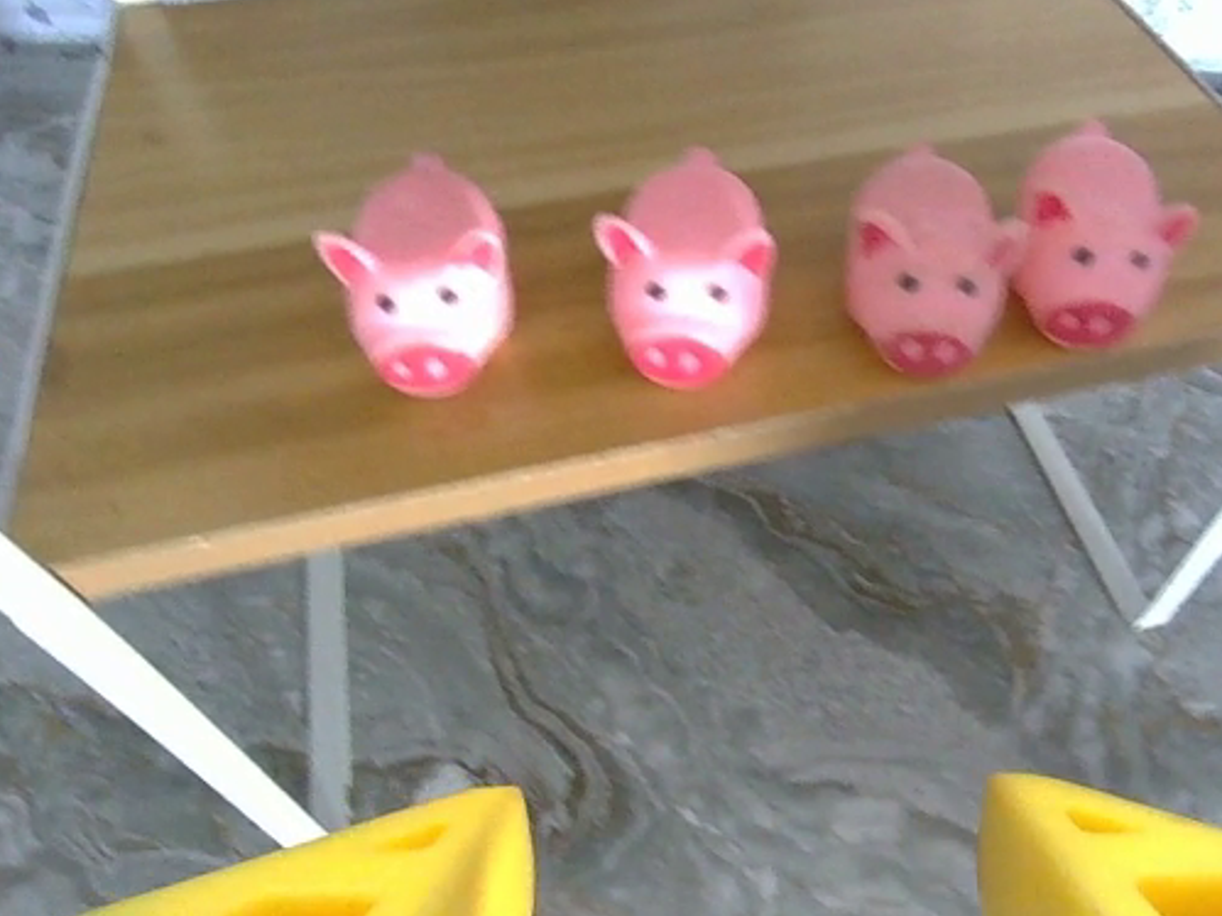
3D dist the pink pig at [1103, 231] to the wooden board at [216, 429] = 7.0 in.
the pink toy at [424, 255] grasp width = 1.4 in.
